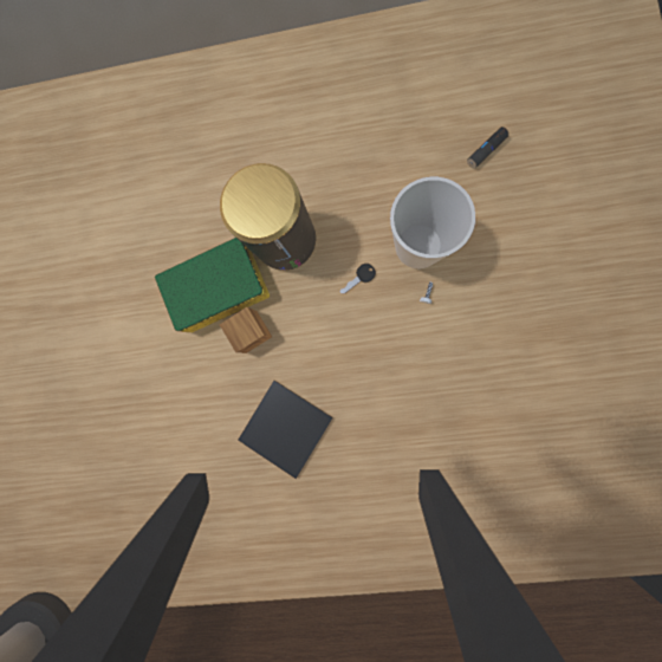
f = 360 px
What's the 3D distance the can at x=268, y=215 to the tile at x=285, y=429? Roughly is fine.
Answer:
23 cm.
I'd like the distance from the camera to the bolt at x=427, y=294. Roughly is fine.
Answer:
40 cm.
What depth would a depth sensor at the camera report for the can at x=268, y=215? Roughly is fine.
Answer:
32 cm.
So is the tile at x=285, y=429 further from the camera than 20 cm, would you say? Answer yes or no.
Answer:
Yes.
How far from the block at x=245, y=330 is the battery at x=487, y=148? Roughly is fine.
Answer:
33 cm.
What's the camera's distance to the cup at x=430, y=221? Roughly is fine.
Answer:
40 cm.
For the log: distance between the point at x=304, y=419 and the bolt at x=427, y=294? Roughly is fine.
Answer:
20 cm.
